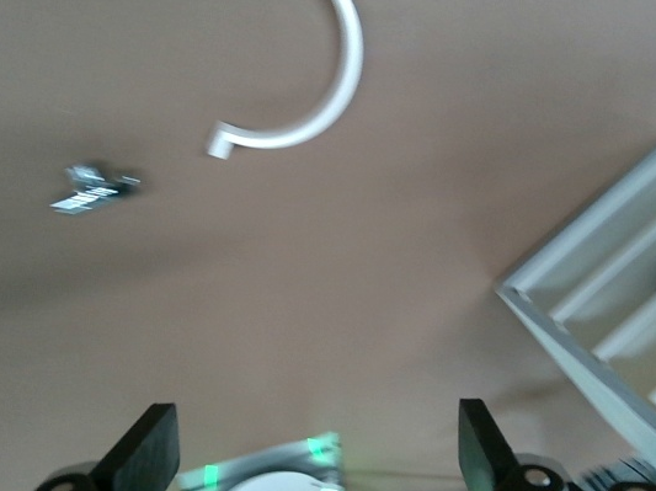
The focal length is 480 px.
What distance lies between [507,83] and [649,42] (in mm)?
169

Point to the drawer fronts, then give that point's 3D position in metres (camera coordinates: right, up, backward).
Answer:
[643, 313], at (0.292, -0.063, -0.428)

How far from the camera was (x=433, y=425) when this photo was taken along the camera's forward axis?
2.126ft

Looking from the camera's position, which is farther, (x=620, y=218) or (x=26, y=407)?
(x=620, y=218)

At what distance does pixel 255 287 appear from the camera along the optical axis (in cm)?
49.2

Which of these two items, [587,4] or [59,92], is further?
[587,4]

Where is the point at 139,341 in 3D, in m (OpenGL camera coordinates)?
(-0.188, -0.096, -0.487)

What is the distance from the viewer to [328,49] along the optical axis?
0.408 metres

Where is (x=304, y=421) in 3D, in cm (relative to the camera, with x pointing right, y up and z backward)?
(-2.8, -21.4, -58.8)

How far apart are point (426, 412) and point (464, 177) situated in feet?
1.068

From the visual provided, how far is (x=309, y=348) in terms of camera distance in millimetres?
542

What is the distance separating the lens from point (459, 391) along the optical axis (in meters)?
0.633

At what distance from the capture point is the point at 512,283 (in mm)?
549

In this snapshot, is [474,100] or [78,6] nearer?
[78,6]

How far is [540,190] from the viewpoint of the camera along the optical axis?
524 millimetres

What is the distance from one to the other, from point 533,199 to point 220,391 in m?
0.411

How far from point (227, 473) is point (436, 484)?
31.5 centimetres

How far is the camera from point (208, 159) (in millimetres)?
425
